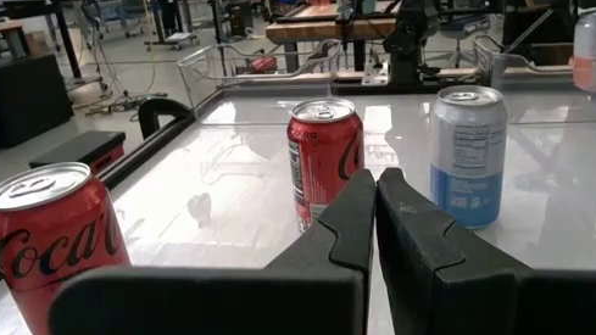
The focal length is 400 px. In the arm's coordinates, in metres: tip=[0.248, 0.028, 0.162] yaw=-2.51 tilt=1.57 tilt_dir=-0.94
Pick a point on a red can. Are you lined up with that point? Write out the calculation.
Red can: at (53, 234)
Going straight down, the gripper lands: below the picture
Offset right in the picture ≈ -0.185 m
Offset up in the picture ≈ 0.096 m
Picture right, in the arm's axes = (cos(yaw), sin(yaw)) = (cos(-2.51), sin(-2.51)) = (-0.807, -0.590)
Picture up, in the arm's axes = (-sin(yaw), cos(yaw)) = (0.590, -0.807)
Move = offset right · picture right + offset up · picture up = -0.185 · (-0.807, -0.590) + 0.096 · (0.590, -0.807) = (0.206, 0.032) m
Goal = tip + move = (0.248, 0.028) + (0.206, 0.032) = (0.454, 0.060) m
Distance to move = √(0.206² + 0.032²) = 0.208 m
Lined up (within 0.02 m)? 0.208 ≥ 0.02, so no
